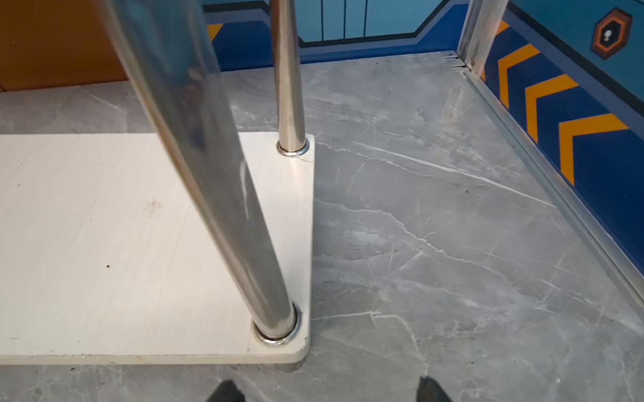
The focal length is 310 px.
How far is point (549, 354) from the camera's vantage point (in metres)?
0.242

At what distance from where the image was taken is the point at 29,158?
0.299 m

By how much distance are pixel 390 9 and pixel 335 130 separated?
0.832 ft

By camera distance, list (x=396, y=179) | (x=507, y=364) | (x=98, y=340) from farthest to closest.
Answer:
(x=396, y=179)
(x=507, y=364)
(x=98, y=340)

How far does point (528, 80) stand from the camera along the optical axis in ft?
1.555

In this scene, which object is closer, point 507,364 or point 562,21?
point 507,364

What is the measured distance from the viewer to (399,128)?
0.422 meters

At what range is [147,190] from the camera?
0.271m

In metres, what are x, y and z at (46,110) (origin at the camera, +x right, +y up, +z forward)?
(-0.394, 0.120, 0.462)

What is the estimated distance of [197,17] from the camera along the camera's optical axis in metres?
0.078

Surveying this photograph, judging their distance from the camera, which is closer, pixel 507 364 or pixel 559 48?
pixel 507 364

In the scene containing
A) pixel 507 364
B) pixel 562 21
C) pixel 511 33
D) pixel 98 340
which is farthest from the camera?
pixel 511 33

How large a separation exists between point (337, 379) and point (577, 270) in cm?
24.1

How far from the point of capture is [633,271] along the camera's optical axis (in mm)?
320

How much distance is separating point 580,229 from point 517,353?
16.2 cm

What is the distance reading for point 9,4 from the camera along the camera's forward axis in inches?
17.90

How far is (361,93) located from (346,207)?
209mm

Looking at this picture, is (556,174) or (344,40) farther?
(344,40)

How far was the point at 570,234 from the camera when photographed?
311mm

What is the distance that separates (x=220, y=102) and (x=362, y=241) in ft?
0.787

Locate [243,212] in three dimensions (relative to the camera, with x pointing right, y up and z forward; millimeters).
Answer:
(-28, -4, 113)

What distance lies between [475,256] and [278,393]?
0.210 metres

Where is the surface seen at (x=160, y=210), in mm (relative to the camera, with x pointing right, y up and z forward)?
(-131, -8, 258)
